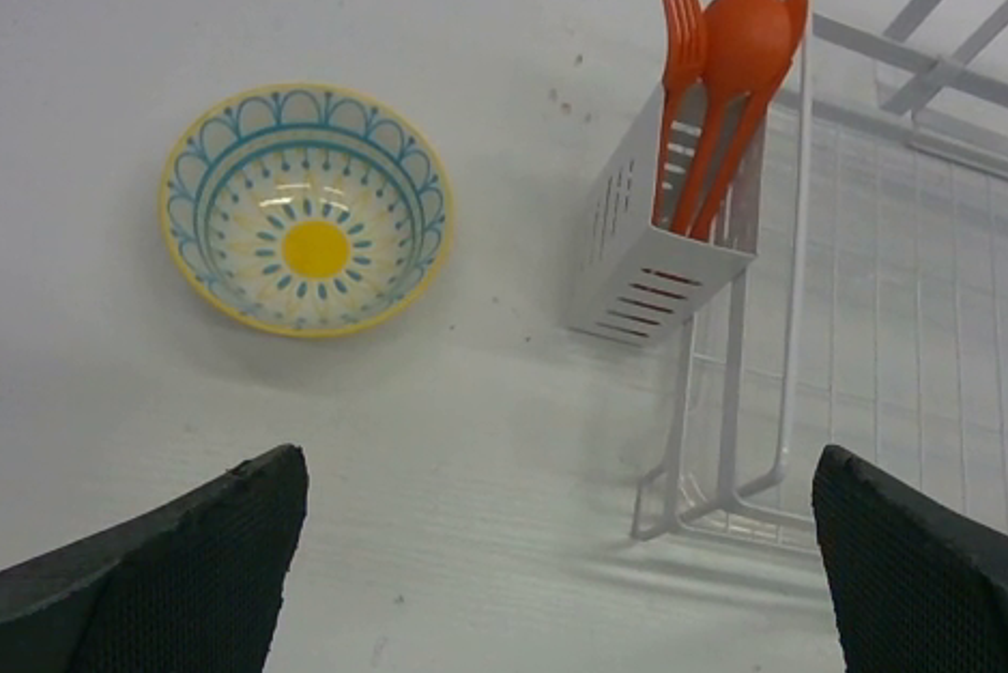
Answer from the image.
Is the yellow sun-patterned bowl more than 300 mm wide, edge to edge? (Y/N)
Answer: N
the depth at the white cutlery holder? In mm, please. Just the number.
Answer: 365
